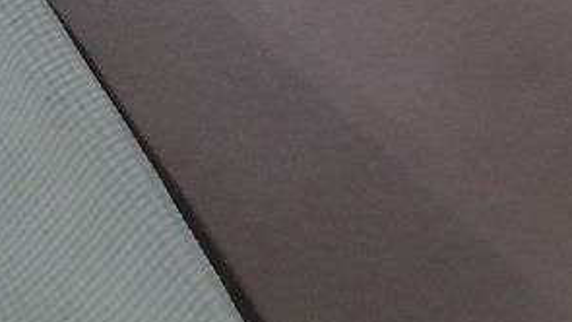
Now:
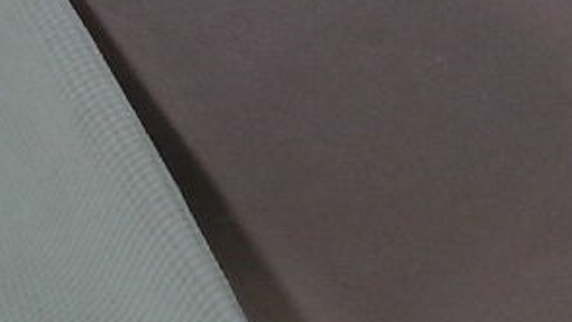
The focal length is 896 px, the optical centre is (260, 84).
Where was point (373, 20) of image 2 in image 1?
[510, 44]
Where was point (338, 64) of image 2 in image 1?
[463, 104]
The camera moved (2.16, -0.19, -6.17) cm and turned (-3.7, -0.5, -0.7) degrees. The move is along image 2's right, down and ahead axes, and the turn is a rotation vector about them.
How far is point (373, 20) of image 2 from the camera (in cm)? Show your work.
In image 1: (510, 44)
Lens distortion: small
With the camera's turn undone = (510, 44) rotated by (3.7, 0.5, 0.7) degrees = (521, -11)
Parallax in x = 521 - 373 = 148 px
Pixels from centre = 521 - 260 = 261 px
Depth = (focal length * move right - pixels from centre * move ahead) / parallax = (896 * 2.16 - 261 * (-6.17)) / 148 = (1935.36 - (-1610.37)) / 148 = 3545.73 / 148 = 24.0 cm
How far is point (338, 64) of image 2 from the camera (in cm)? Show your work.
In image 1: (463, 104)
Lens distortion: small
With the camera's turn undone = (463, 104) rotated by (3.7, 0.5, 0.7) degrees = (471, 49)
Parallax in x = 471 - 338 = 133 px
Pixels from centre = 471 - 260 = 211 px
Depth = (focal length * move right - pixels from centre * move ahead) / parallax = (896 * 2.16 - 211 * (-6.17)) / 133 = (1935.36 - (-1301.87)) / 133 = 3237.23 / 133 = 24.3 cm
